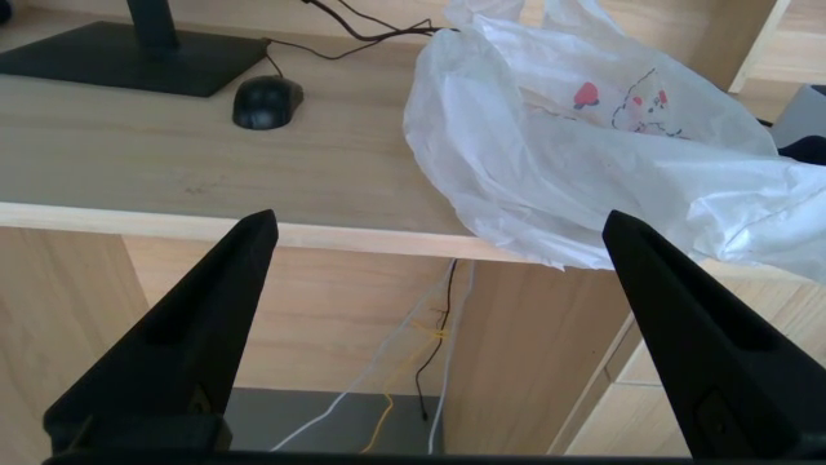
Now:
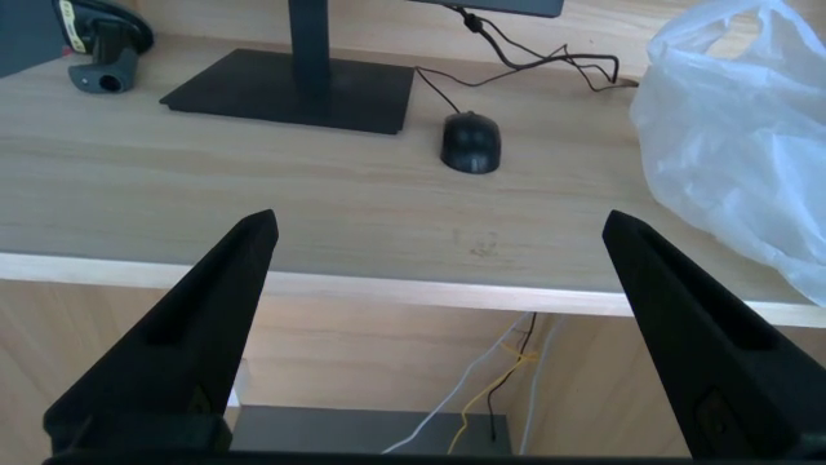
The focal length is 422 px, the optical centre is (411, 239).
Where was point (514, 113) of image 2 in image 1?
[352, 82]
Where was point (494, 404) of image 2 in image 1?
[423, 386]
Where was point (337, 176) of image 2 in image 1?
[113, 130]
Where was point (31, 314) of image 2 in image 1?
out of view
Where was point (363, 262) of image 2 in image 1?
[68, 196]
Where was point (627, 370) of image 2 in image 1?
[503, 341]
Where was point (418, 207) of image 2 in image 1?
[171, 155]
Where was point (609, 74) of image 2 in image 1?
hidden
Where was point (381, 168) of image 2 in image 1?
[164, 124]
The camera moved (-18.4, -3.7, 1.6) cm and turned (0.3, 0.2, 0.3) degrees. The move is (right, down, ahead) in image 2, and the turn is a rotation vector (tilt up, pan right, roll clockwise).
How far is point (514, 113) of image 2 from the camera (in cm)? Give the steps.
In image 1: (352, 82)
Lens distortion: small
Without the rotation = (352, 82) rotated by (-0.3, -0.2, -0.3) degrees = (350, 85)
Disparity in x = 350 - 514 = -164 px
Pixels from centre = 350 - 411 = -61 px
Depth = (focal length × move right - pixels from centre × move ahead) / disparity = (422 × (-18.4) - (-61) × 1.6) / (-164) = (-7764.8 - (-97.6)) / (-164) = -7667.2 / (-164) = 46.8 cm
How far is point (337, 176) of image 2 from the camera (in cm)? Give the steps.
In image 1: (113, 130)
Lens distortion: small
Without the rotation = (113, 130) rotated by (-0.3, -0.2, -0.3) degrees = (111, 134)
Disparity in x = 111 - 337 = -226 px
Pixels from centre = 111 - 411 = -300 px
Depth = (focal length × move right - pixels from centre × move ahead) / disparity = (422 × (-18.4) - (-300) × 1.6) / (-226) = (-7764.8 - (-480)) / (-226) = -7284.8 / (-226) = 32.2 cm
